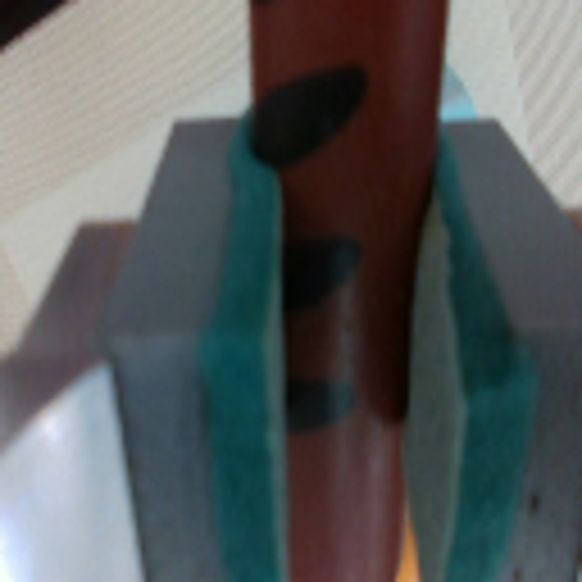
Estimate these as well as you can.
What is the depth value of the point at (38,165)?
The point at (38,165) sits about 7.8 inches away.
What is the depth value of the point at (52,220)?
The point at (52,220) sits about 8.1 inches away.
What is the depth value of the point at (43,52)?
The point at (43,52) sits about 7.2 inches away.
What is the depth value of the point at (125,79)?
The point at (125,79) sits about 7.5 inches away.
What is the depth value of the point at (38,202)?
The point at (38,202) sits about 7.9 inches away.
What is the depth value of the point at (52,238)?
The point at (52,238) sits about 8.1 inches away.
